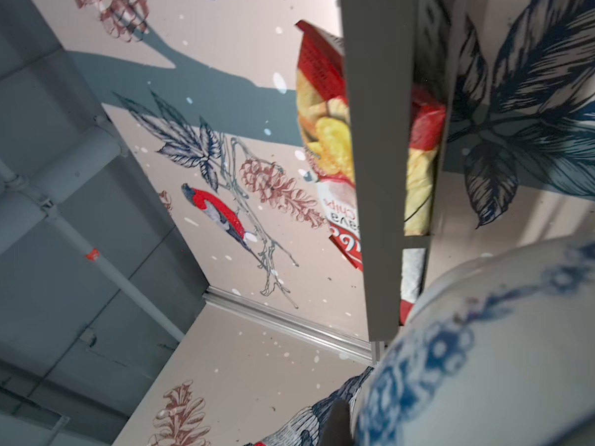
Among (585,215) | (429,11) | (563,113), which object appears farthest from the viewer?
(585,215)

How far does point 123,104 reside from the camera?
64.1 cm

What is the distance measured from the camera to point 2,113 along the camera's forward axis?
7.566 feet

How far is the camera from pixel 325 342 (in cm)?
86.0

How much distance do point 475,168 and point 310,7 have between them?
24.5cm

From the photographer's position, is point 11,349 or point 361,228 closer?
point 361,228

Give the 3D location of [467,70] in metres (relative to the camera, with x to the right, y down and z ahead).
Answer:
(0.167, -0.140, 0.301)

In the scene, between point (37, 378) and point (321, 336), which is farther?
point (37, 378)

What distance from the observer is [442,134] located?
0.612 ft

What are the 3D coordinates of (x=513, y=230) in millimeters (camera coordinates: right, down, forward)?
(285, 9, 395)

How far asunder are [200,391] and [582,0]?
0.971 metres

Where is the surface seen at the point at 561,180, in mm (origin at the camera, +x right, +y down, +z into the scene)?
(290, -44, 318)

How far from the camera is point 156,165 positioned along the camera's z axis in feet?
2.408

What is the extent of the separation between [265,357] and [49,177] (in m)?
1.441

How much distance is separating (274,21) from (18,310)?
115.53 inches

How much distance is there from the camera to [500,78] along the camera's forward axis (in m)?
0.289

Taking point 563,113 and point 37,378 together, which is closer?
point 563,113

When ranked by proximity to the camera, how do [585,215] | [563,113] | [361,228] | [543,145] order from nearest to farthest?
1. [361,228]
2. [563,113]
3. [543,145]
4. [585,215]

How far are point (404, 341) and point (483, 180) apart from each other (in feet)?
1.207

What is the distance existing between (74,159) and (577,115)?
2.052m

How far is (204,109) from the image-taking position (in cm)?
54.4

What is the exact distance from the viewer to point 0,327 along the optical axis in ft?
8.361

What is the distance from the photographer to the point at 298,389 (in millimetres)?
827
